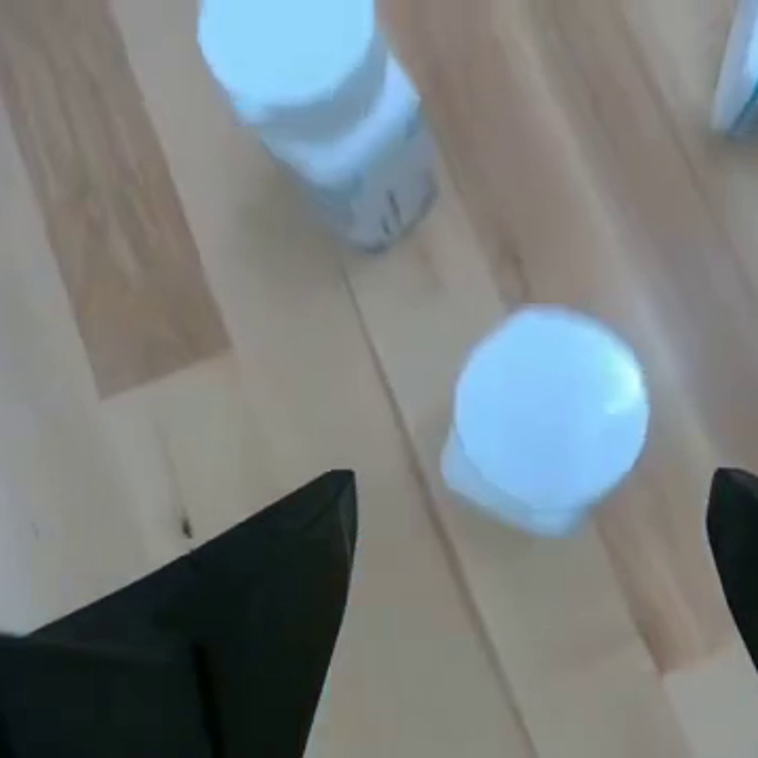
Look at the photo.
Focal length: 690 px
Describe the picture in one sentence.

A blurry view from above shows white-capped bottle-like containers on a wood-plank surface, with two dark gripper fingers at the lower edges.

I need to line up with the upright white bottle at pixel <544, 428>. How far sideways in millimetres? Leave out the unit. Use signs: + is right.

3

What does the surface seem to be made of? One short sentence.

It seems to be made of wood.

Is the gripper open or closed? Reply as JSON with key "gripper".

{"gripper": "open"}

